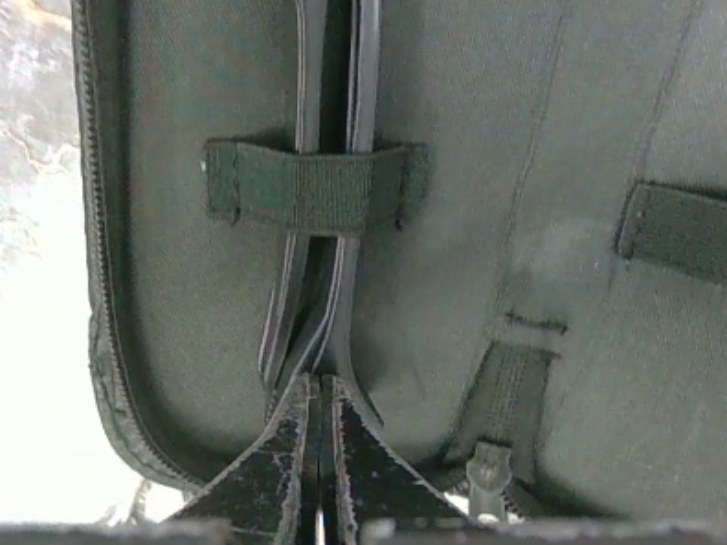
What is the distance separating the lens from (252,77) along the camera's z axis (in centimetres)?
15.7

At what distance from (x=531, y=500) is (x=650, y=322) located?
55mm

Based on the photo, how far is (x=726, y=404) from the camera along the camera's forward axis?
0.539ft

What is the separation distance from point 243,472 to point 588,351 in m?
0.103

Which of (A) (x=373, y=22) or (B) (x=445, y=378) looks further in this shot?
(B) (x=445, y=378)

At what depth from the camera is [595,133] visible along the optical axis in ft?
0.514

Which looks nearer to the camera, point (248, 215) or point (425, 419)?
point (248, 215)

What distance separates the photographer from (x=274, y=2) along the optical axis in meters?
0.151

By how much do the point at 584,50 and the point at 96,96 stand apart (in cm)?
10.5

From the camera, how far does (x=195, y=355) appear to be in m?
0.183

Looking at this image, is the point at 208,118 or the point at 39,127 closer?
the point at 208,118

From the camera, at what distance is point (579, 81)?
0.154 m

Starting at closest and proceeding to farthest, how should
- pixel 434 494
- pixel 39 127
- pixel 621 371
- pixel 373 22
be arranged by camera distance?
pixel 434 494 → pixel 373 22 → pixel 621 371 → pixel 39 127

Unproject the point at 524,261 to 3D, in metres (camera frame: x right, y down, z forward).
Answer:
(0.037, -0.002, 0.169)

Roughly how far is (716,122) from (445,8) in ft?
0.199

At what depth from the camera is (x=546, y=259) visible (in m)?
0.168

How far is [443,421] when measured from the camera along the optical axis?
18.4 centimetres

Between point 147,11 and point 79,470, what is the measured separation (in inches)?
5.66

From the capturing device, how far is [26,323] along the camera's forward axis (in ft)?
0.719

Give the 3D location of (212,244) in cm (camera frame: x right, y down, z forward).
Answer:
(-3.6, -0.7, 17.2)

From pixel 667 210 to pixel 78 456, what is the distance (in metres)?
0.182

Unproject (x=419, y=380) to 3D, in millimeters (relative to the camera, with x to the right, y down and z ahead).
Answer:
(14, 27, 181)

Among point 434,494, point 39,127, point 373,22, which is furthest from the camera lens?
point 39,127
